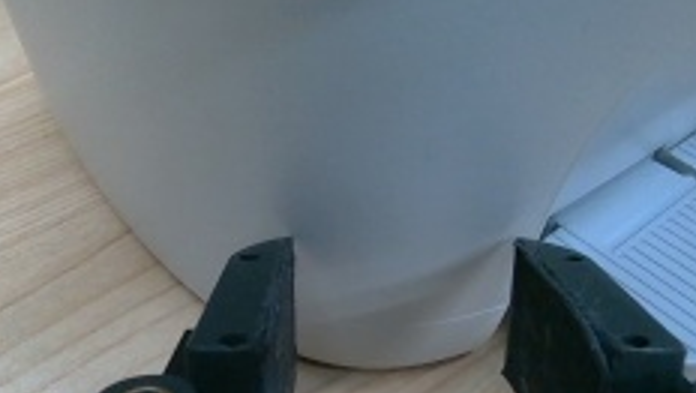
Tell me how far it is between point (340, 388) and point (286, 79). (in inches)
Around 3.7 inches
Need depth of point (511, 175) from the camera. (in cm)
Around 13.5 centimetres
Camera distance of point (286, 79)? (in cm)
Around 11.7 centimetres
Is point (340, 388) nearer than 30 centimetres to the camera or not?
Yes
